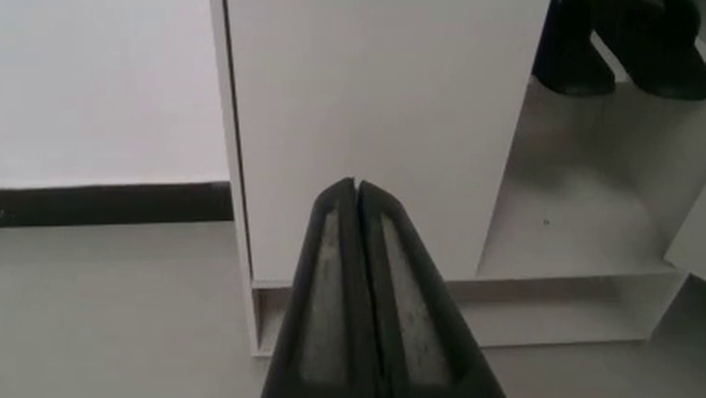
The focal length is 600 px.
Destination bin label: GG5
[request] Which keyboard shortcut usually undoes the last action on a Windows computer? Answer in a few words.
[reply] Ctrl + Z
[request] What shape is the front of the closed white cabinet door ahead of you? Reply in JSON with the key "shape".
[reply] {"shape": "rectangular"}
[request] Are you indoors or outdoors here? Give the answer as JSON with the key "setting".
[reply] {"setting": "indoors"}
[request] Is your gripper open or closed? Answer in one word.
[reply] Closed
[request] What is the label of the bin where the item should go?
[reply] Bin GG5
[request] If you measured straight from pixel (61, 81) to the spot @ (624, 41) with a ruler, what would you get (centimetres)?
[reply] 75.7
